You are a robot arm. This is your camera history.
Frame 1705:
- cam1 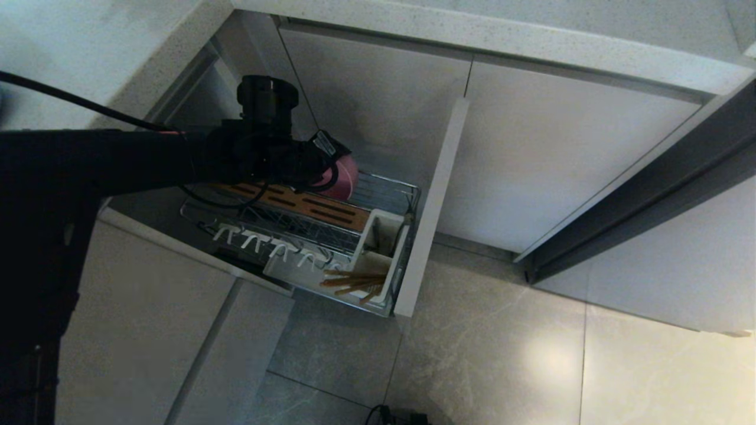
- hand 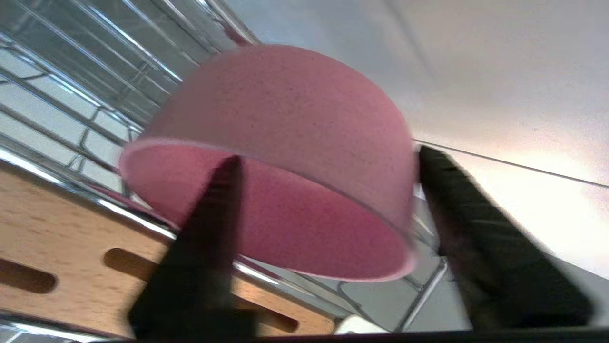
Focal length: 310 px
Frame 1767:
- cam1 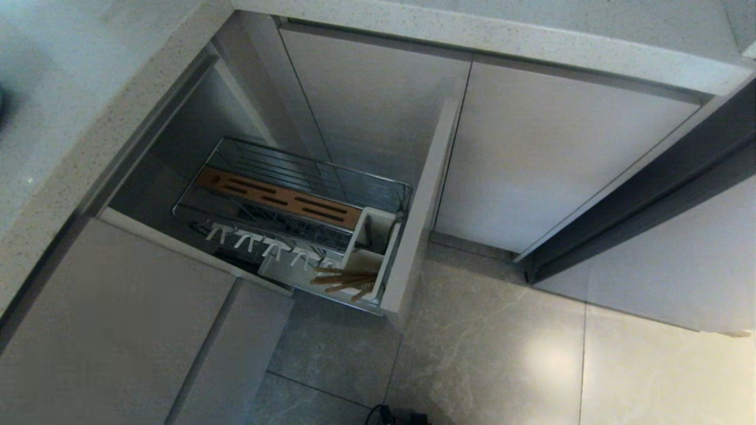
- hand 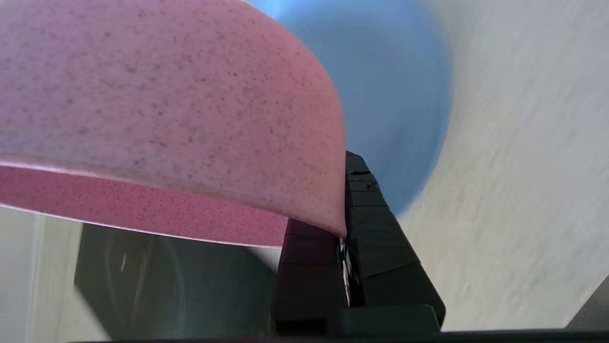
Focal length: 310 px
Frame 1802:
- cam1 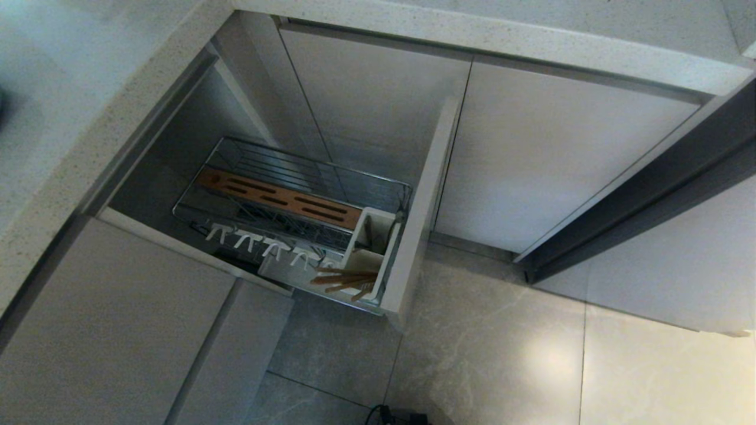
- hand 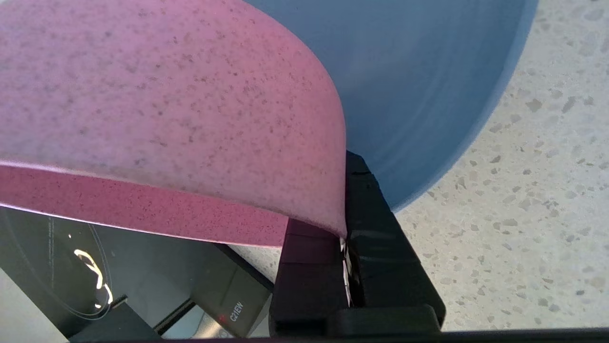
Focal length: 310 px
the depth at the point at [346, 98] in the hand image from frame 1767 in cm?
around 21.4 centimeters
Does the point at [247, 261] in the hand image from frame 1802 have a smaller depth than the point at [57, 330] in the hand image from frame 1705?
no
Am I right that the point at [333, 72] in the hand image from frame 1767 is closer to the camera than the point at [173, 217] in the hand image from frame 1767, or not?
no
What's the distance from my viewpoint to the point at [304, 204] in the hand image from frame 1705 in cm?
around 17.2 centimeters
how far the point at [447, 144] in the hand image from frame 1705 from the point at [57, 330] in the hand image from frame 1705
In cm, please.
around 31.1 centimeters
